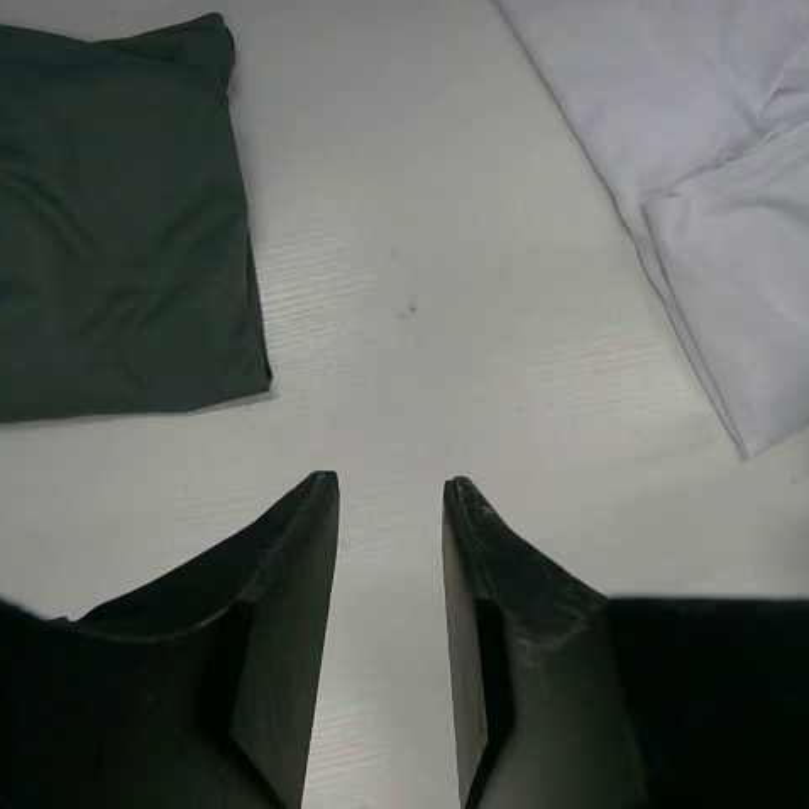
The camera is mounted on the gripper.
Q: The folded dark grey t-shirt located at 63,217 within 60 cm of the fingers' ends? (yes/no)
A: yes
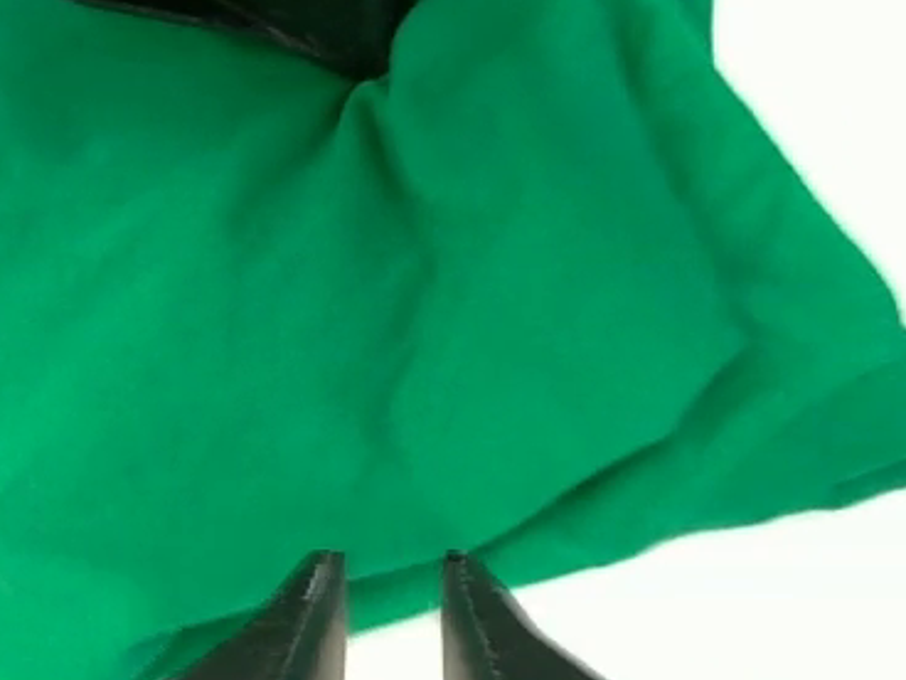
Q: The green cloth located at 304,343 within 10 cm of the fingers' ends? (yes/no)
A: yes
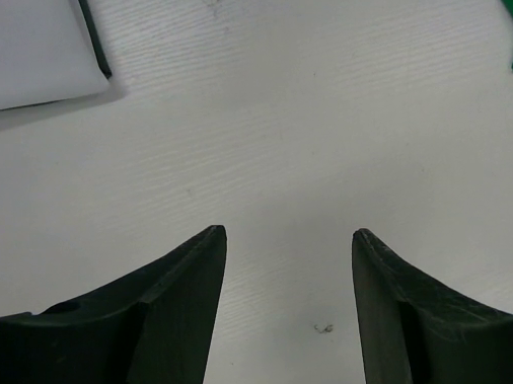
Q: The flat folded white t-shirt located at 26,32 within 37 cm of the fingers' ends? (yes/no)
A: yes
